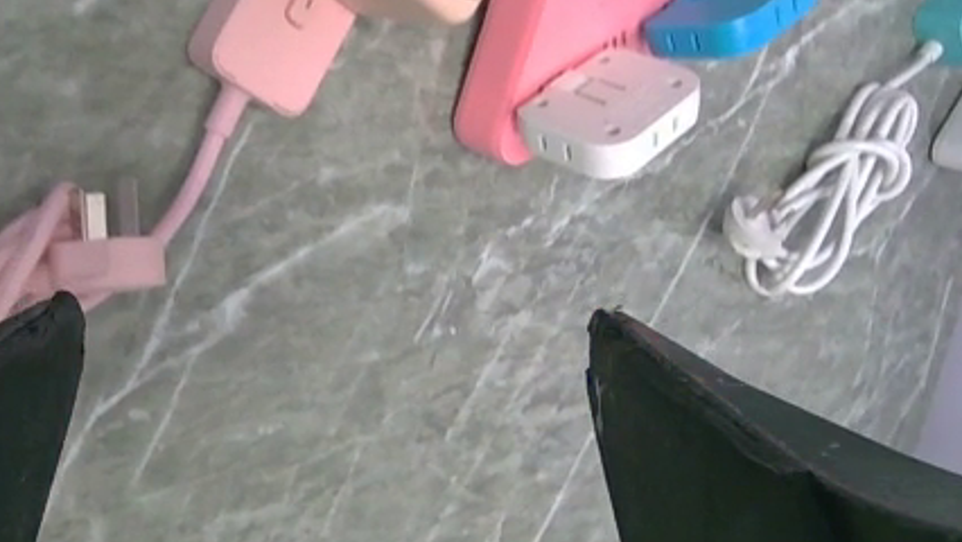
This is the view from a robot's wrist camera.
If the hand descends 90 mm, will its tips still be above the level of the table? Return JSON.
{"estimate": true}
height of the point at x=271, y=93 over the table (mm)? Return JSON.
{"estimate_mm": 28}
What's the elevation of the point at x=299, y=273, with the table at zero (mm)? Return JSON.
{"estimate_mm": 0}
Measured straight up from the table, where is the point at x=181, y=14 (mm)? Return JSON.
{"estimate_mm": 0}
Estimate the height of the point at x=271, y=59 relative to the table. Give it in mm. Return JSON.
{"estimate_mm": 28}
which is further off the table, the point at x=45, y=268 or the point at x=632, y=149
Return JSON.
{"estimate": "point at x=632, y=149"}
